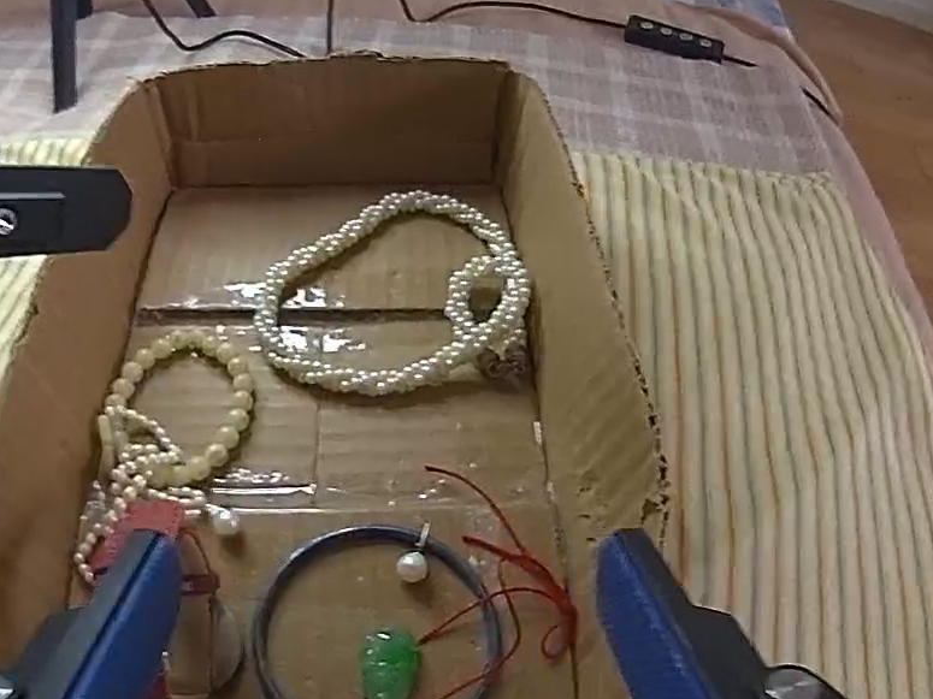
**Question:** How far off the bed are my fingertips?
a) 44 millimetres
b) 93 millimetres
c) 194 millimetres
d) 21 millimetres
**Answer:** b)

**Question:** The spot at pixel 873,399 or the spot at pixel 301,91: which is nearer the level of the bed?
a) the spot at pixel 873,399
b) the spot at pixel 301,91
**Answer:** a)

